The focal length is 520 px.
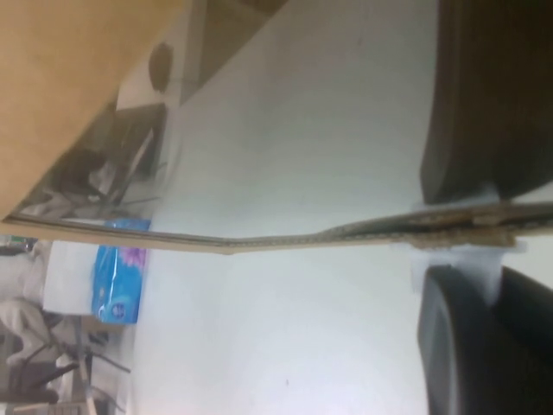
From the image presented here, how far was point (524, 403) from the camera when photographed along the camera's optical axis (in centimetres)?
6.7

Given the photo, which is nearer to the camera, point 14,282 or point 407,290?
point 407,290

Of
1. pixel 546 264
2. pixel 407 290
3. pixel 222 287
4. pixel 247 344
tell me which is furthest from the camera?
pixel 222 287

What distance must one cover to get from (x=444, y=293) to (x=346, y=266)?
12.70 inches

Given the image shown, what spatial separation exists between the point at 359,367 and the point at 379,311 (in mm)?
47

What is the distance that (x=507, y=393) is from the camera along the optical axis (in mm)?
69

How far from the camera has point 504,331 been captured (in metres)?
0.09

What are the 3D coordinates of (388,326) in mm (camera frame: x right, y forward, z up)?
(86, 378, -82)

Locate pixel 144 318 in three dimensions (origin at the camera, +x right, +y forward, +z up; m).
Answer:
(-0.205, 0.861, -0.173)

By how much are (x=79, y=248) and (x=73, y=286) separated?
64 mm

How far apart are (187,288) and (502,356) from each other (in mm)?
664

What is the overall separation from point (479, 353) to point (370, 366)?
322 mm

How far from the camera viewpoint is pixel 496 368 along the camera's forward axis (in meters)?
0.08

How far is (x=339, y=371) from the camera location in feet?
1.37

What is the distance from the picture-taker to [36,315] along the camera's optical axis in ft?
3.32

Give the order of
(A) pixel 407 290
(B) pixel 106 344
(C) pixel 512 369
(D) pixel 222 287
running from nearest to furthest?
(C) pixel 512 369
(A) pixel 407 290
(D) pixel 222 287
(B) pixel 106 344

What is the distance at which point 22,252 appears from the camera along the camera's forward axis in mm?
1049

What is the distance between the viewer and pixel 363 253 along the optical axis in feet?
1.35

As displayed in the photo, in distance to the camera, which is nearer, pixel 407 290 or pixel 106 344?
pixel 407 290

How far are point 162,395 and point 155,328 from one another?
10.6cm

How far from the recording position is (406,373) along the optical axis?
0.36m

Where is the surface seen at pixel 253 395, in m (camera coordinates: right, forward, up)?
(-0.016, 0.525, -0.183)

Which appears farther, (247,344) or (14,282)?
(14,282)
